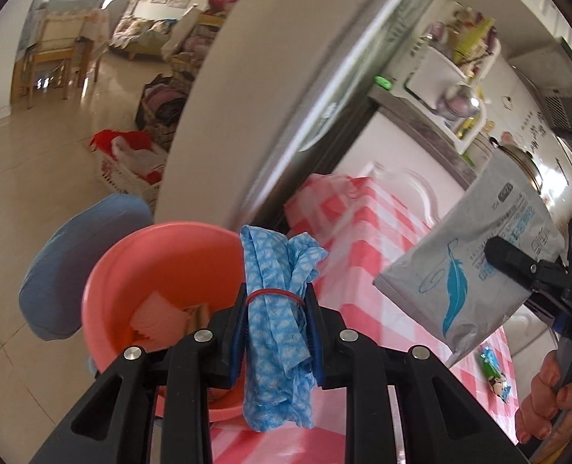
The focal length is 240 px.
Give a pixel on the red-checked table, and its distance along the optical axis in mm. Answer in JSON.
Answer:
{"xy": [375, 253], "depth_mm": 285}

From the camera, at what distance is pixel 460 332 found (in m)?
0.113

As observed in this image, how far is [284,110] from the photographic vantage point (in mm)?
289

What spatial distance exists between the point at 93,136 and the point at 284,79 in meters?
0.923

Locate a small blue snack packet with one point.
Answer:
(496, 373)

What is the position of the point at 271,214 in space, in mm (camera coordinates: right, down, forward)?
(-44, -54, 738)

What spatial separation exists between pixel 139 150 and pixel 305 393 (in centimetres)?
105.9

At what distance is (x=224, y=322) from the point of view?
0.282 ft

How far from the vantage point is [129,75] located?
1.772 m

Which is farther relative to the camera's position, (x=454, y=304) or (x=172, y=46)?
(x=172, y=46)

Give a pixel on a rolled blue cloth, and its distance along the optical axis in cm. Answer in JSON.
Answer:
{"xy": [275, 323], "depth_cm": 8.6}

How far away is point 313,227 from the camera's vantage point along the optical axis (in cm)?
61.3

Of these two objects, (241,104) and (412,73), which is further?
(412,73)

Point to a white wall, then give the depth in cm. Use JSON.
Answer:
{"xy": [247, 91], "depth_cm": 31.4}

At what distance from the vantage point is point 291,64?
0.263 metres

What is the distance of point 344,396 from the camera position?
129mm

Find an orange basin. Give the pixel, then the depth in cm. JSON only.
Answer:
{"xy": [154, 272], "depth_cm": 26.9}

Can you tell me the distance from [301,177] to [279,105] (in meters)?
0.419

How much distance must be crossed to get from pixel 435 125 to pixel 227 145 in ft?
1.616

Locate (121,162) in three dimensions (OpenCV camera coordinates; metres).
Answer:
(-0.623, -0.265, 0.713)

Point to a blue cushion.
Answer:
[73, 261]

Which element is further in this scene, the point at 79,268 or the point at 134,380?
the point at 79,268

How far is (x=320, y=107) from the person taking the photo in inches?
11.57
